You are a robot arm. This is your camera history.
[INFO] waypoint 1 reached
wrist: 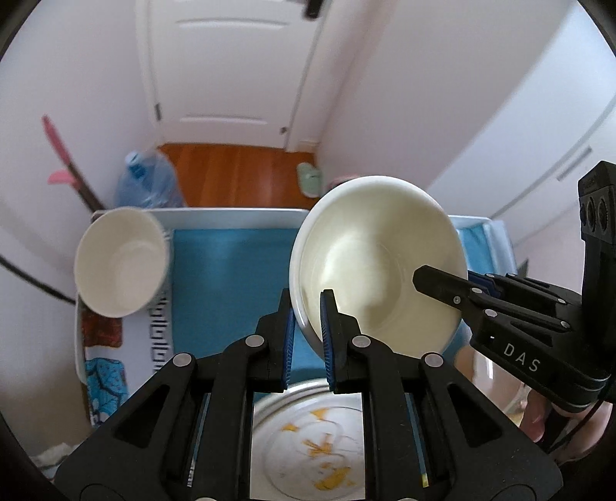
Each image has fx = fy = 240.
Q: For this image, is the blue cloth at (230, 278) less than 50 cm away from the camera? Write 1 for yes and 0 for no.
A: 1
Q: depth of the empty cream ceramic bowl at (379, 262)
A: 17.7 cm
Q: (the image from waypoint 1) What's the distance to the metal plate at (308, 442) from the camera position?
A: 18.0 cm
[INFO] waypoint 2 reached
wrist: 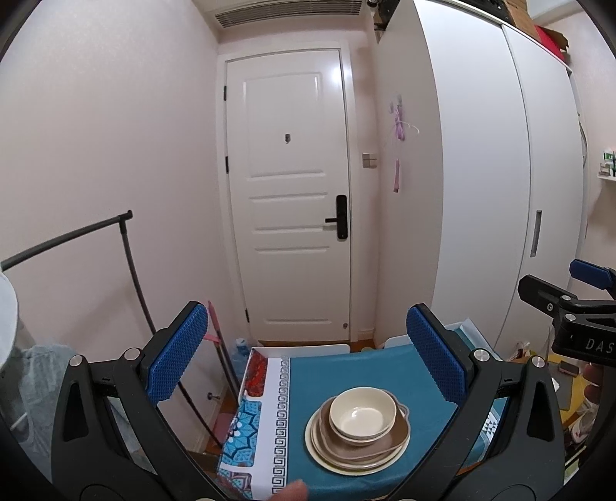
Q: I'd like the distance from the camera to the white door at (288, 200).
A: 143.6 cm
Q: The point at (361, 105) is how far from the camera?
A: 124.3 cm
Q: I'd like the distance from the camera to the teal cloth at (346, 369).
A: 60.4 cm
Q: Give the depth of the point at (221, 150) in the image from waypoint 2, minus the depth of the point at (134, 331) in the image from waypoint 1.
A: 114.2 cm
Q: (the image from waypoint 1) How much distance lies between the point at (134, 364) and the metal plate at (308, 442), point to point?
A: 20.3 cm
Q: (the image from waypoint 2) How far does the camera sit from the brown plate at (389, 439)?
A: 34.8 cm
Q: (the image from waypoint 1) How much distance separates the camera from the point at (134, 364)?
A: 18.2 cm
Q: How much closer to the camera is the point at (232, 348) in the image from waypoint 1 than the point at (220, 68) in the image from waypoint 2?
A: 110.7 cm
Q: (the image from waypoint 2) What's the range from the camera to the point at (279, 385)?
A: 55.2 cm
